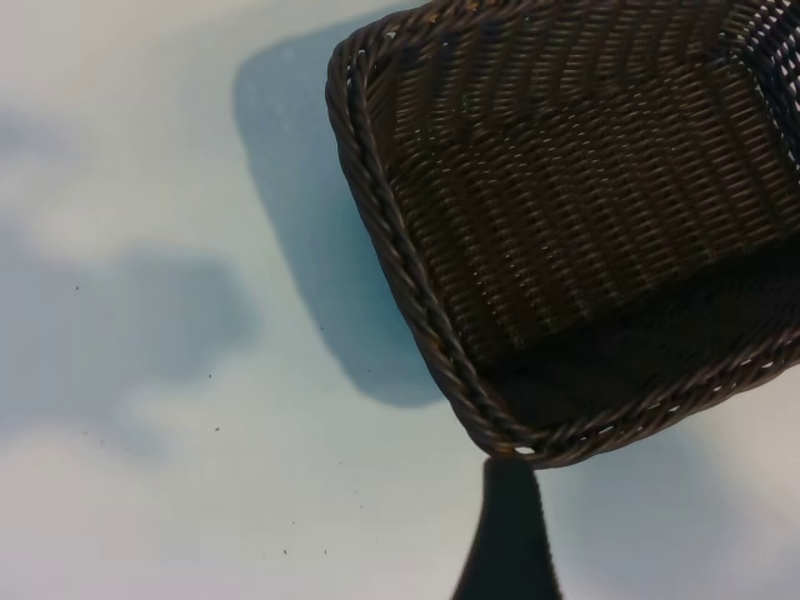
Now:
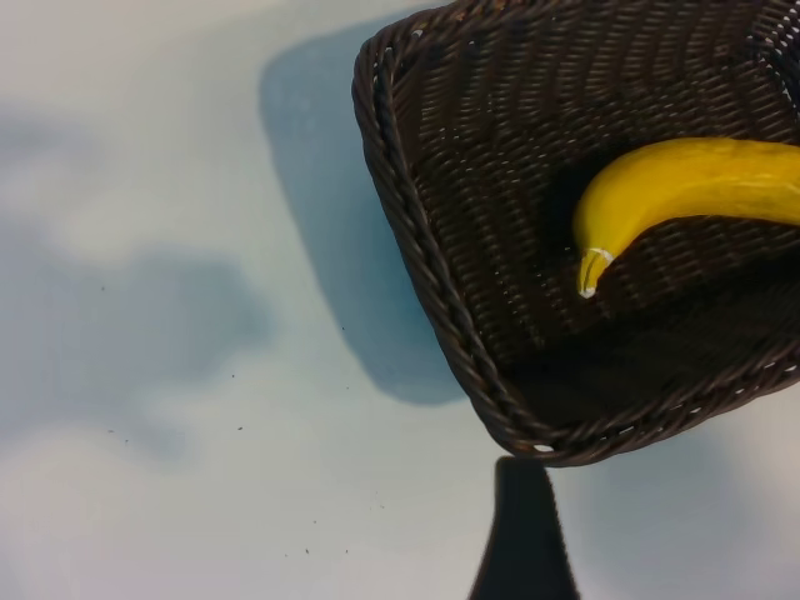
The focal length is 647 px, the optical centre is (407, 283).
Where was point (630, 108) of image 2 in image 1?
[605, 106]
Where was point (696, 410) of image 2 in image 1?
[675, 409]
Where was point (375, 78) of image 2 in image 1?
[349, 81]
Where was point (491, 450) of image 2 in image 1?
[473, 451]
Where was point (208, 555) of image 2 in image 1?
[188, 566]
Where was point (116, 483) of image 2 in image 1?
[93, 495]
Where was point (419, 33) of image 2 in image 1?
[392, 35]
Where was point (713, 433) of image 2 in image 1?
[692, 428]
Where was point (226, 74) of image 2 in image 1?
[198, 77]
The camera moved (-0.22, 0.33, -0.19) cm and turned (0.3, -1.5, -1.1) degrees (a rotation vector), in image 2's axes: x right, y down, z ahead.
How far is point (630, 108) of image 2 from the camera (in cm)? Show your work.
Same point in image 1: (605, 106)
Lens distortion: small
Corrected for the turn = (605, 106) rotated by (-0.3, 1.5, 1.1) degrees = (627, 112)
Parallax in y = 112 − 108 = 4 px, too small to triangulate
Depth by eye ≈ 41.0 cm
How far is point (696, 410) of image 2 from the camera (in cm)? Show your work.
Same point in image 1: (675, 409)
Lens distortion: small
Corrected for the turn = (675, 409) rotated by (-0.3, 1.5, 1.1) degrees = (693, 419)
Parallax in y = 419 − 410 = 9 px, too small to triangulate
Depth by eye ≈ 28.0 cm
